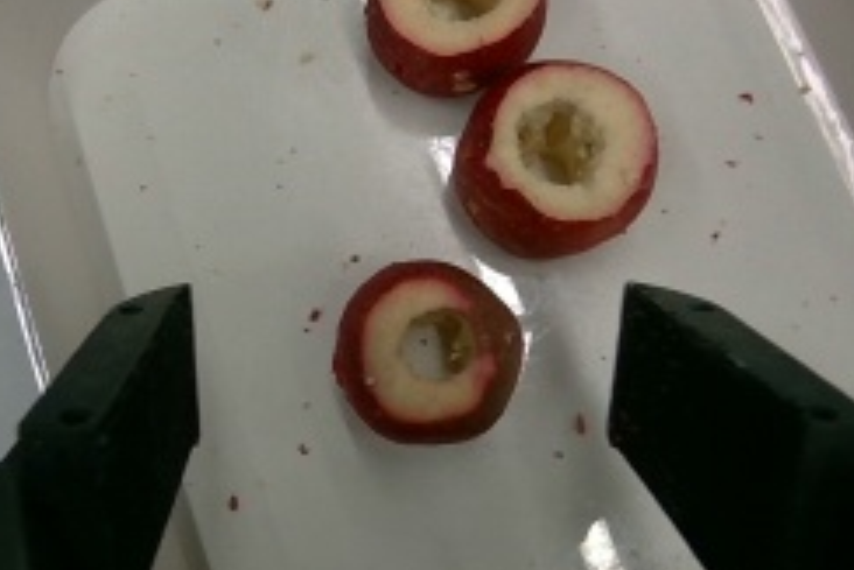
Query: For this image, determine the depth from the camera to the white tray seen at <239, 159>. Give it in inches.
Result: 5.4in
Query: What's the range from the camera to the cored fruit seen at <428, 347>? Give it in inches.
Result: 4.7in
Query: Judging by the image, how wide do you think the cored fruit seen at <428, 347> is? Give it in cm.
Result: 2.7cm
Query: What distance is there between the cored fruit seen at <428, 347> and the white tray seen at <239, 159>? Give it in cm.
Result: 4.9cm
